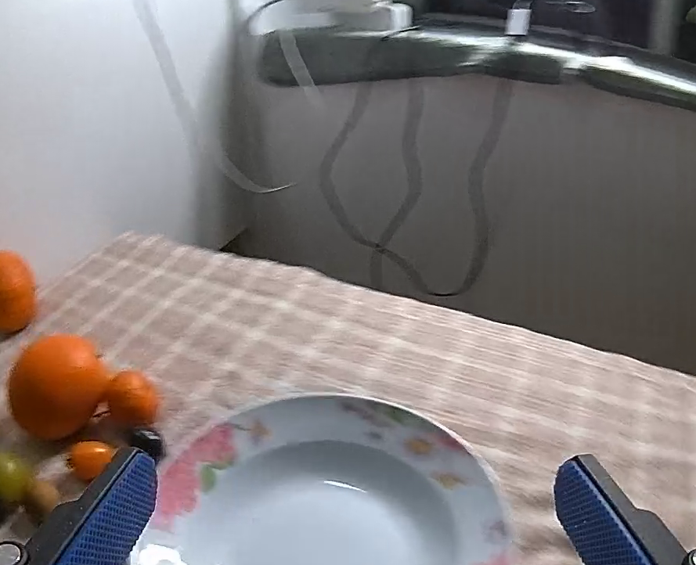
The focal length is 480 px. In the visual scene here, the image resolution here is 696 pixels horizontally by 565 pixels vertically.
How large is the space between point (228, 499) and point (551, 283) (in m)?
0.53

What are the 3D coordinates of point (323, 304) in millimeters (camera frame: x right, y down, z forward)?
(-20, 18, 396)

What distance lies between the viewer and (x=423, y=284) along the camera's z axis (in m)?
0.70

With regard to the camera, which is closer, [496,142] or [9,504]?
[9,504]

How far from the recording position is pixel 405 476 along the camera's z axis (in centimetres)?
23.8

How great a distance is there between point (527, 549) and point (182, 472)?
185 mm

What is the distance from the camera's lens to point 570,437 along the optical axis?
0.27 m

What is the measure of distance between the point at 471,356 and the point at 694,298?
416 mm

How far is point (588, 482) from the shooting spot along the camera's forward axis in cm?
8.8

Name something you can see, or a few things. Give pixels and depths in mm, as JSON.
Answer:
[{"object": "floral deep plate", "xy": [326, 552], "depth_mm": 212}]

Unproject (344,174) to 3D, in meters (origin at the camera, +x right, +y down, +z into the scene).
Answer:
(-0.005, -0.150, 0.659)

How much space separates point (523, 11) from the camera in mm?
519

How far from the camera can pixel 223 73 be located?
0.64 m

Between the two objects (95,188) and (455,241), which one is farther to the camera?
(455,241)

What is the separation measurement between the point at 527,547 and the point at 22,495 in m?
0.29

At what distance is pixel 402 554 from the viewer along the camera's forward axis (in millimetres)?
209

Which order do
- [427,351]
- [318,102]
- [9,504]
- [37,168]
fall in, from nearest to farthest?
[9,504] → [427,351] → [37,168] → [318,102]

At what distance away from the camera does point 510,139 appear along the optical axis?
0.54 meters
